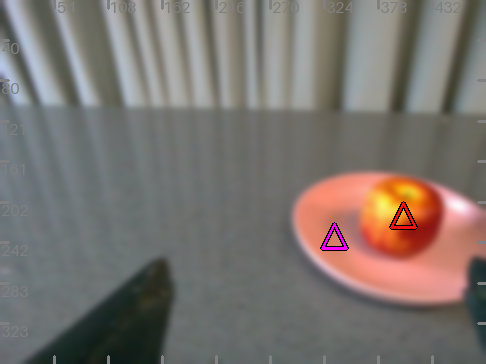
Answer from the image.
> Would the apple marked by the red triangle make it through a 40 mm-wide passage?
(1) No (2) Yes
1
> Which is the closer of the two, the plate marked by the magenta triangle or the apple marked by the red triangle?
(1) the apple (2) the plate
1
